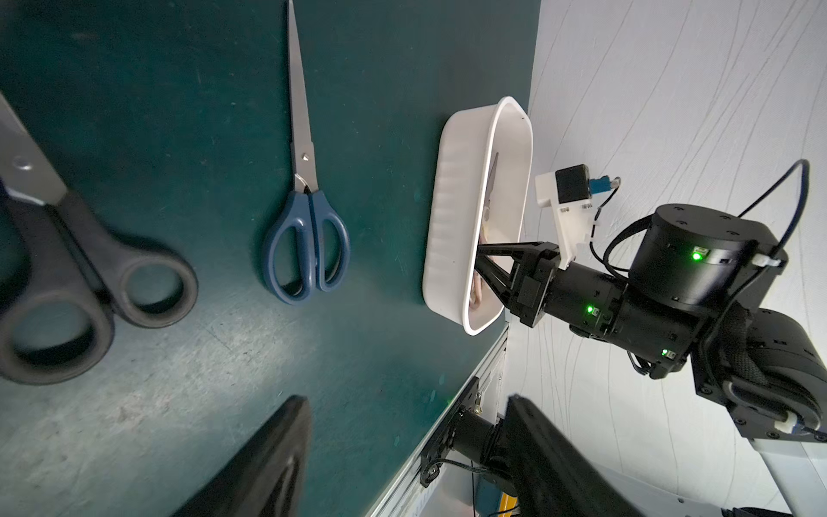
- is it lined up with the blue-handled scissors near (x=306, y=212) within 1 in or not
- no
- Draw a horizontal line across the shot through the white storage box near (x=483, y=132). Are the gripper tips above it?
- No.
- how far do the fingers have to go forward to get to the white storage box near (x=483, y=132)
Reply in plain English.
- Something like 9.5 in.
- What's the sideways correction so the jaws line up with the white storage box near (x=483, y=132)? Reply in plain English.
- I'd say 2.9 in right.
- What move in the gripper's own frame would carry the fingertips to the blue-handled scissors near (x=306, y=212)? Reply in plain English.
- You'd move 2.6 in left, 0.9 in up and 4.5 in forward.
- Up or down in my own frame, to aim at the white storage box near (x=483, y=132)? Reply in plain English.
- That's a move up.
